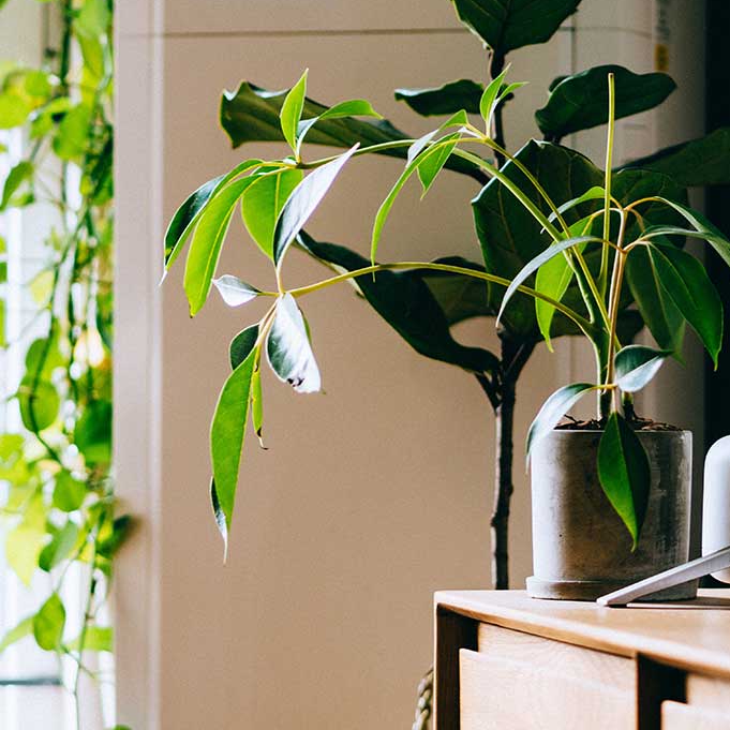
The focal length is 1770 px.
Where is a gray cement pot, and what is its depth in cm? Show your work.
Position in the image: (594, 524)
Edge pixels: (534, 556), (690, 466)
Size in the image = sqrt((690 - 534)**2 + (556 - 466)**2) = 180 px
Physical size ~ 15.5 cm
Distance = focal length * physical size / size in the image = 1770 * 15.5 / 180 = 152.4 cm
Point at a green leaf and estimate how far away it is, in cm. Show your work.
Position in the image: (404, 308)
Edge pixels: (303, 233), (490, 370)
Size in the image = sqrt((490 - 303)**2 + (370 - 233)**2) = 232 px
Physical size ~ 23.3 cm
Distance = focal length * physical size / size in the image = 1770 * 23.3 / 232 = 177.8 cm
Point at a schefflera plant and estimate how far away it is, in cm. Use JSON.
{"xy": [554, 284], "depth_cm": 161.8}
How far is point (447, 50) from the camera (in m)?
2.097
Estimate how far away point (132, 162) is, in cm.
212.0
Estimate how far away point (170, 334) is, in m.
2.088
